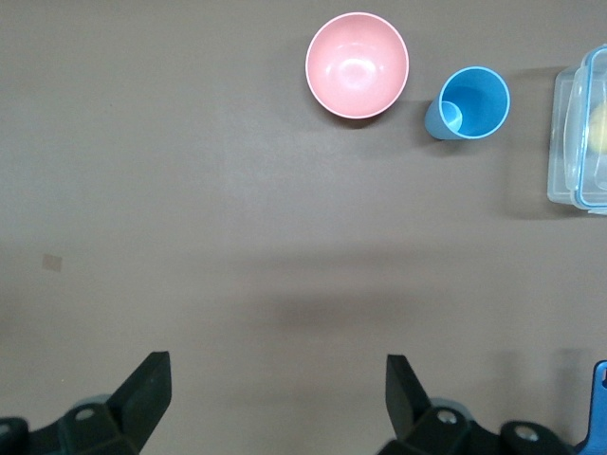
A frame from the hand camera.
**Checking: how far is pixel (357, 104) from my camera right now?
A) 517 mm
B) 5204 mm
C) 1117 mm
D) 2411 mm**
A

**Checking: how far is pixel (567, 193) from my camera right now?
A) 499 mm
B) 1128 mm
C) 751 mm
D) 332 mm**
A

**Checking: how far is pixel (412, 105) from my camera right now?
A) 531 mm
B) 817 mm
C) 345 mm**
A

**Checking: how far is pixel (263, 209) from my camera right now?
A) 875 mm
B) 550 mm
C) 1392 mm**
B

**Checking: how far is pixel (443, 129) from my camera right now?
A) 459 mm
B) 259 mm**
A

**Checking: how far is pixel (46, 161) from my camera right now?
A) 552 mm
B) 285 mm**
A

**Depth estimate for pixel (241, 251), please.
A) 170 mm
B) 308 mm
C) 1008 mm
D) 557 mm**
D

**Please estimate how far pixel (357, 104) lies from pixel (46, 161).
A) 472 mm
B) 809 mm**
A

